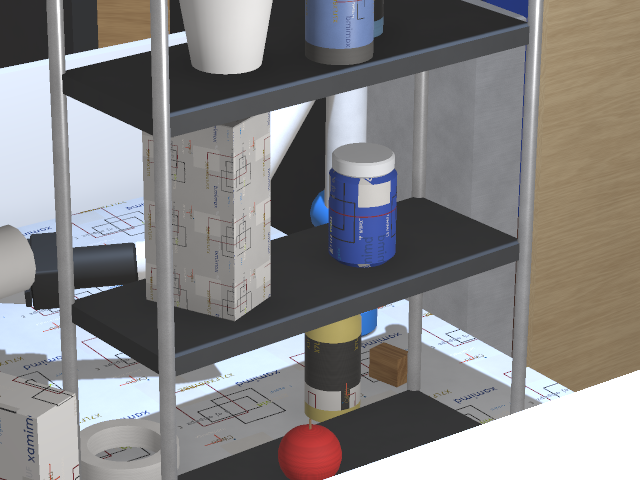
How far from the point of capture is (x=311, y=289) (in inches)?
79.90

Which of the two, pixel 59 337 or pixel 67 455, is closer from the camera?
pixel 67 455

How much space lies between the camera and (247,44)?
1904 mm

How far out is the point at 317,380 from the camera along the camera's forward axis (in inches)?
89.78

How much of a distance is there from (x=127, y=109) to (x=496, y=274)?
66.84 inches

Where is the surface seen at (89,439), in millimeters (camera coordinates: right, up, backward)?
(-231, -200, -2210)

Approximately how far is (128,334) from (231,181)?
0.164 metres

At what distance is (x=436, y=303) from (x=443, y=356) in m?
1.080

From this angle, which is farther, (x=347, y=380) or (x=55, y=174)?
(x=347, y=380)

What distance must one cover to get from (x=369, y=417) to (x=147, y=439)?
0.753 ft

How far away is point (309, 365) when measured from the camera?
7.490 feet

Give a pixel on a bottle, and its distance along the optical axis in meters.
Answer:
(332, 369), 2.271 meters

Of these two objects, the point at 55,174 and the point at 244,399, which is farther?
the point at 244,399

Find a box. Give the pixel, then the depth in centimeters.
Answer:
(215,217), 193.4 centimeters

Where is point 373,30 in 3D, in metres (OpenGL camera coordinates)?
(0.047, 0.186, -1.954)

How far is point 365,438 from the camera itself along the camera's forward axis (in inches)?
87.70

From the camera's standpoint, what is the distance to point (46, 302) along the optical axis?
2.301 m

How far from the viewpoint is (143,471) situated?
7.079 feet

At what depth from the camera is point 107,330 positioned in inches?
76.97
